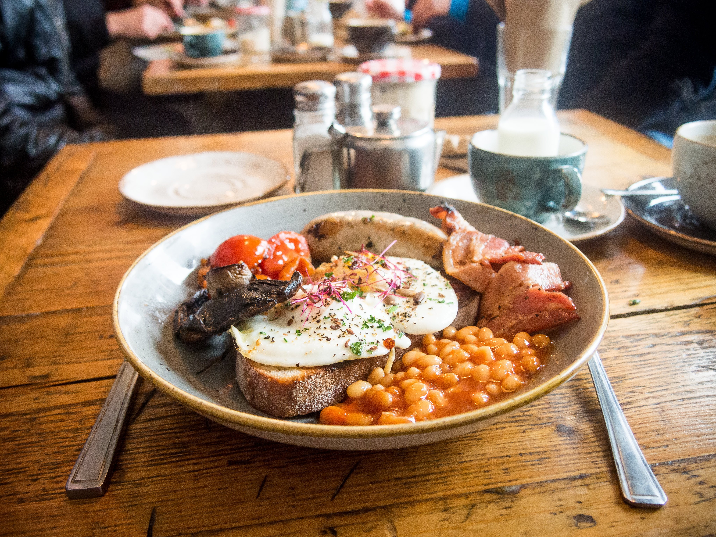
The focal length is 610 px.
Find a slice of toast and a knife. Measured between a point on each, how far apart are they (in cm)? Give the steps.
Slice of toast: pixel (329, 377), depth ≈ 29.3 cm
Knife: pixel (103, 440), depth ≈ 27.7 cm
Gap across the image ≈ 10.5 cm
Depth gap = 29.3 − 27.7 = 1.6 cm
Straight-line distance = √(gap across the image² + depth gap²) = √(10.5² + 1.6²) = 10.6 cm
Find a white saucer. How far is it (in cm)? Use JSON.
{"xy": [554, 222], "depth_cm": 45.2}
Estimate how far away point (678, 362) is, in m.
0.32
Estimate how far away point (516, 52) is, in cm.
61.2
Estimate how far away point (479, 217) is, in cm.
39.6
